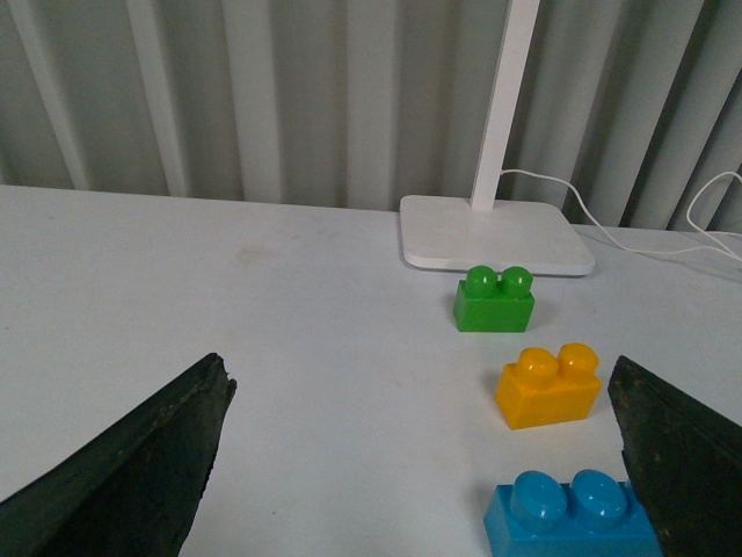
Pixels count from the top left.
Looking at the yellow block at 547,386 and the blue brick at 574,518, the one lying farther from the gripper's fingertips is the yellow block.
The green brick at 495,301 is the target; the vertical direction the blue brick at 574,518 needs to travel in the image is up.
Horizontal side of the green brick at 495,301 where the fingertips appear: left
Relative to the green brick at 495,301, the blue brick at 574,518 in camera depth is closer.
